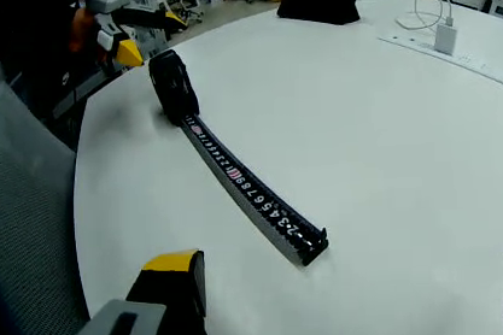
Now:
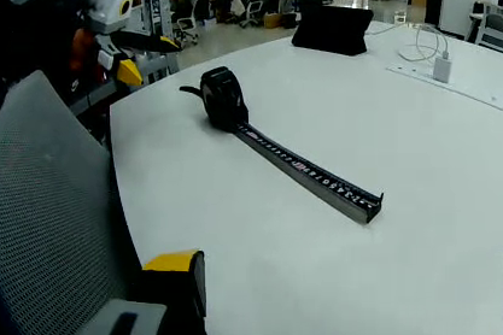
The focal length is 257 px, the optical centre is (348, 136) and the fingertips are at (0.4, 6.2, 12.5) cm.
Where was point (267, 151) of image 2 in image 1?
[205, 151]
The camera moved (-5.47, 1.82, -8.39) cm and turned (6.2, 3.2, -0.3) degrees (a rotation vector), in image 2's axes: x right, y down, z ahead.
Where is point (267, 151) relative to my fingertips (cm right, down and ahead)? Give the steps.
Same point in image 1: (205, 151)
Lens distortion: too large to triangulate
Estimated depth ≈ 30.4 cm
Right of the camera ≈ -10.0 cm
Down from the camera ≈ 1.8 cm
Offset = (right, down, depth) - fingertips = (-10.0, 1.8, 30.4) - (0.4, 6.2, 12.5) = (-10.4, -4.4, 17.9) cm
Would closing now pinch that exact spot? no
